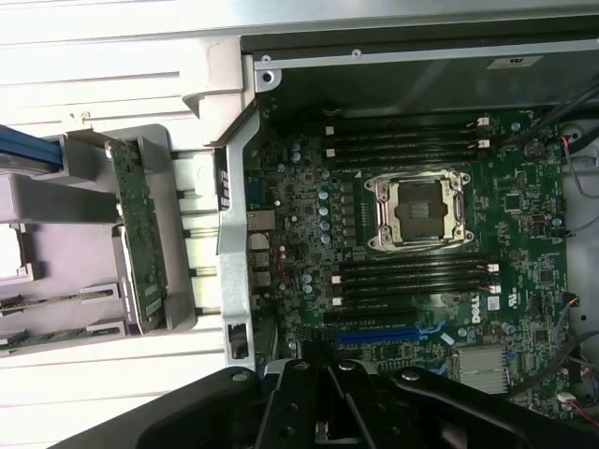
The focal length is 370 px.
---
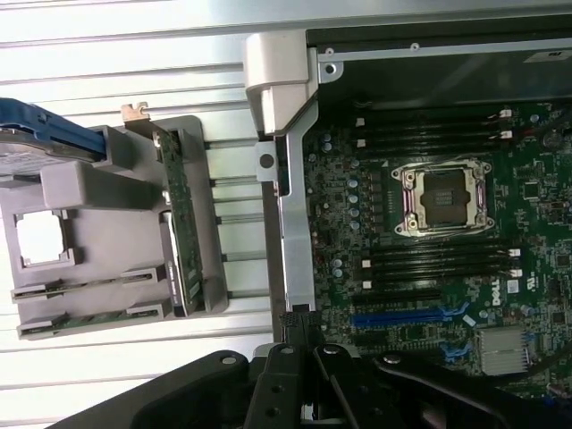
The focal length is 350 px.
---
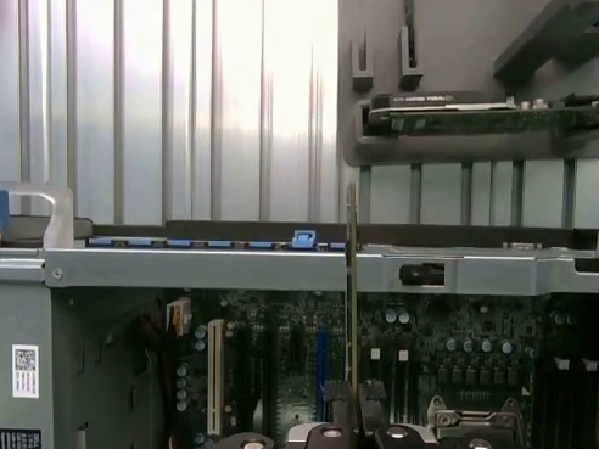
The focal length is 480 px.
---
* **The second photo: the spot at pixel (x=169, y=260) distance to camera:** 29.0 cm.
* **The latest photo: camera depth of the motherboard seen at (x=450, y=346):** 34.5 cm.
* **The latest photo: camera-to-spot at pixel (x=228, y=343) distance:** 36.6 cm.
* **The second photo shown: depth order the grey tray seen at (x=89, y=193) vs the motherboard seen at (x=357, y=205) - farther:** The motherboard.
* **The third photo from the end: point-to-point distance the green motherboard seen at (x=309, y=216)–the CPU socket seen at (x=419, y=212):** 10.4 cm.
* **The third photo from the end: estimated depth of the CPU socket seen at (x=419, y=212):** 35.0 cm.
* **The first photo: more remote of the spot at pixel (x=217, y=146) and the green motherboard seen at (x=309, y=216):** The green motherboard seen at (x=309, y=216).
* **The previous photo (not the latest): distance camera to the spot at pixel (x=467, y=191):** 35.0 cm.
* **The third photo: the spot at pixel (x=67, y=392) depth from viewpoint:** 24.3 cm.
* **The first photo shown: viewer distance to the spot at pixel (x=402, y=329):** 35.2 cm.
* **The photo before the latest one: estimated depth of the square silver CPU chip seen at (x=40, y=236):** 34.5 cm.
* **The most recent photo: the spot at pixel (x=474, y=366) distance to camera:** 34.9 cm.
